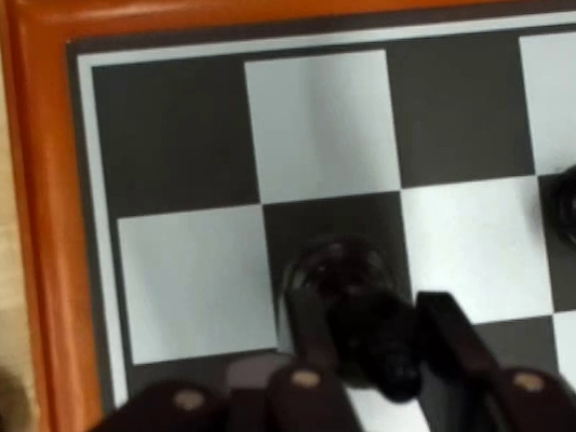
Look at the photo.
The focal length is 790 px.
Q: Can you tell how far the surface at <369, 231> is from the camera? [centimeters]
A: That's 22.2cm.
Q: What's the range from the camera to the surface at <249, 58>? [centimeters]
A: Close to 22.1cm.
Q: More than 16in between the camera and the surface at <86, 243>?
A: No
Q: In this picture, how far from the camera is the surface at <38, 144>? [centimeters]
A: I'd say 21.7cm.
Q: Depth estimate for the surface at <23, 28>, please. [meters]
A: Depth: 0.218m.
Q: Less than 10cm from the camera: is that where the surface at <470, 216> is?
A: No
